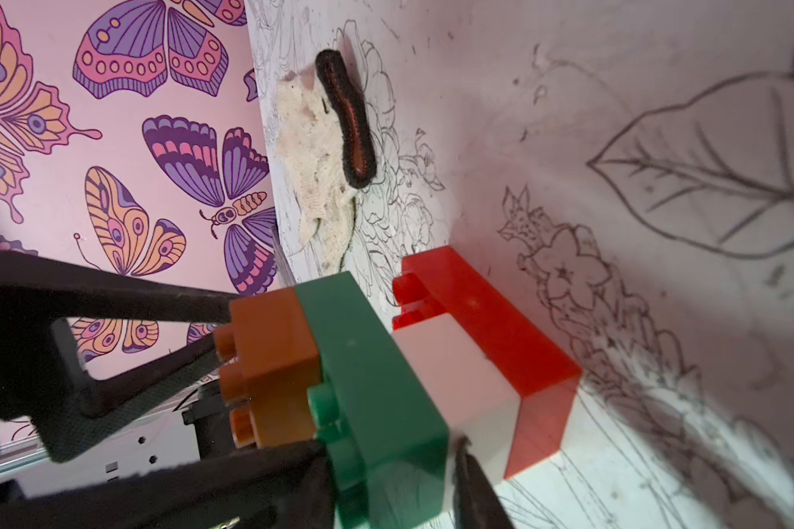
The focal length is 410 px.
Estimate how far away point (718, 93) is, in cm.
6.3
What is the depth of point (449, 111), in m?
0.131
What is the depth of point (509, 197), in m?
0.113
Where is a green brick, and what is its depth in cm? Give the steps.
Location: (381, 424)
Edges: (315, 420), (425, 391)
Size in pixels = √((425 − 315)² + (420 − 391)²) = 114 px
Physical size ≈ 2.6 cm
Distance from the camera = focal length × physical size ÷ size in pixels = 410 × 2.6 ÷ 114 = 9.4 cm
